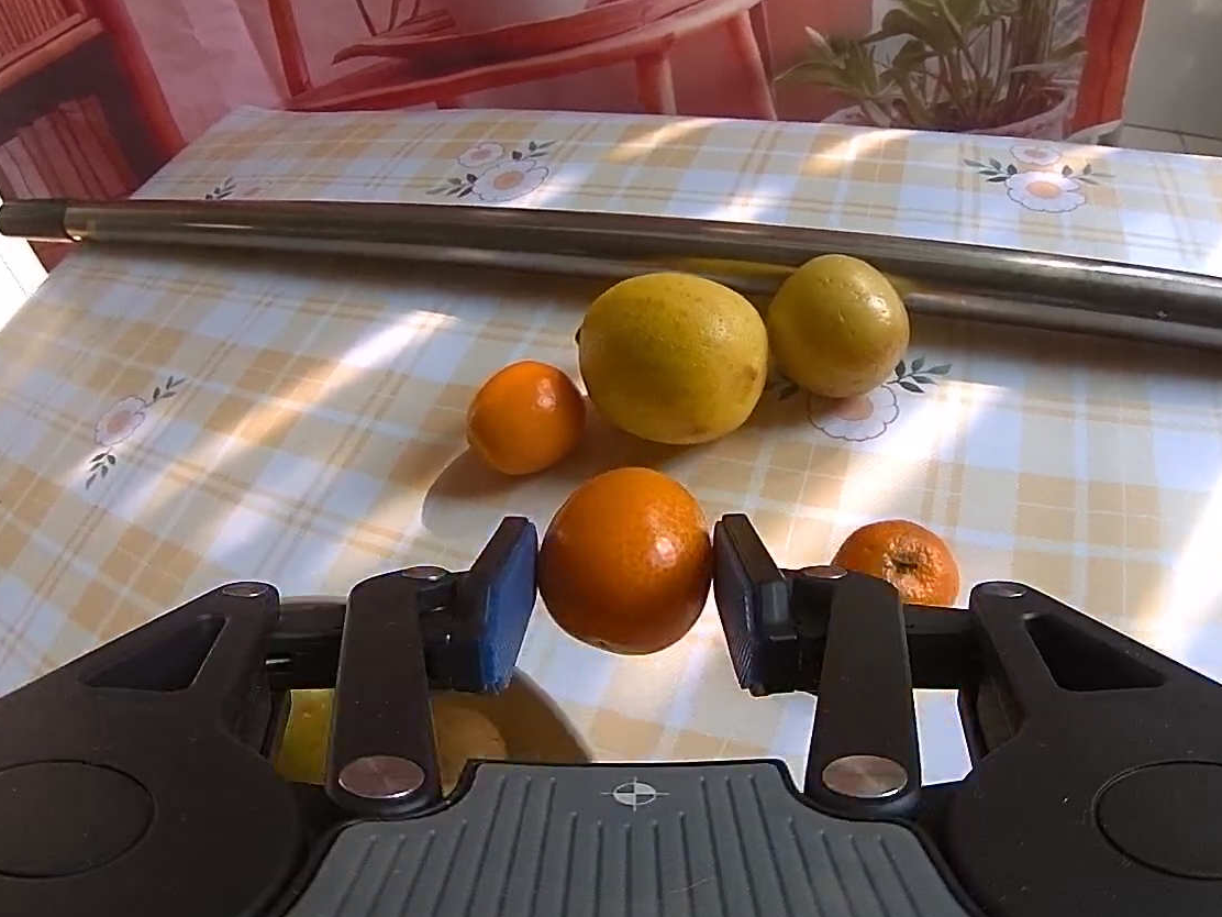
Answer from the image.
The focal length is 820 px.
After img = np.fliplr(img), which side of the smaller lemon at (837, 327) is the mandarin at (525, 417) on, left or right?
Right
If I exchange the positions of the mandarin at (525, 417) and the smaller lemon at (837, 327), which way does the smaller lemon at (837, 327) travel in this photo, right or left?
Left
